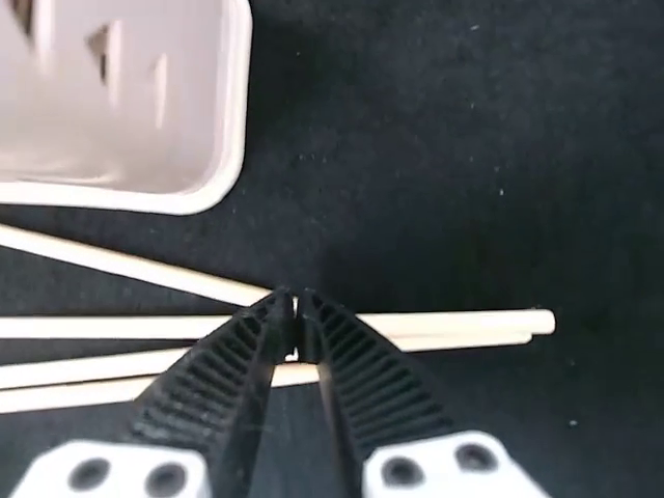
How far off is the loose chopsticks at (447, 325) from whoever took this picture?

The camera is separated from the loose chopsticks at (447, 325) by 13.0 centimetres.

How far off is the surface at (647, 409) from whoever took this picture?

The camera is separated from the surface at (647, 409) by 12.4 centimetres.

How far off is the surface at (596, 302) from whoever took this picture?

The camera is separated from the surface at (596, 302) by 12.6 centimetres.

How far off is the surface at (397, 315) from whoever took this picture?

The camera is separated from the surface at (397, 315) by 13.3 centimetres.

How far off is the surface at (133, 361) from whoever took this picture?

The camera is separated from the surface at (133, 361) by 14.7 centimetres.

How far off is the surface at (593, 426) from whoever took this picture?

The camera is separated from the surface at (593, 426) by 12.7 centimetres.

